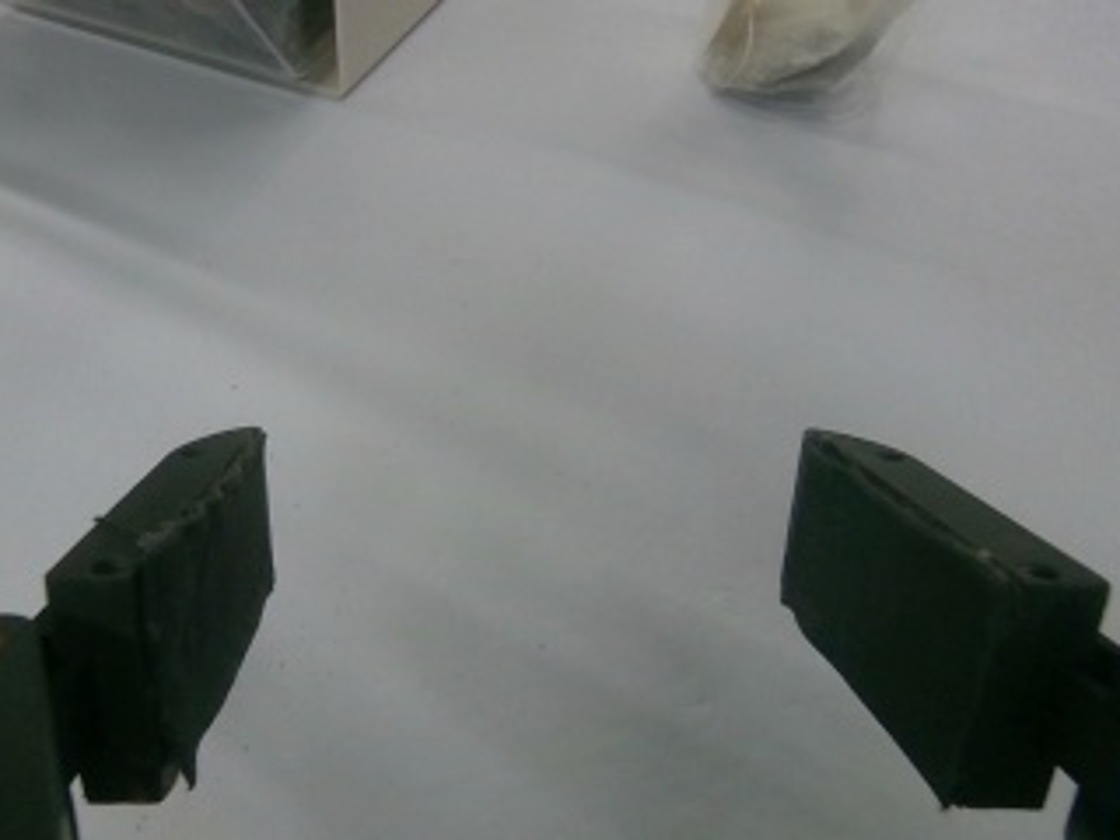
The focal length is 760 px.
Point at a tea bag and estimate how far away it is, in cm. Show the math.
Location: (789, 43)
Opposite edges: (708, 49), (869, 49)
Apparent size = 869 − 708 = 161 px
Real size ≈ 3.7 cm
Distance = focal length × real size ÷ apparent size = 760 × 3.7 ÷ 161 = 17.5 cm
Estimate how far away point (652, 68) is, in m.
0.211
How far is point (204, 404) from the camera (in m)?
0.155
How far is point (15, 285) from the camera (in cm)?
17.6
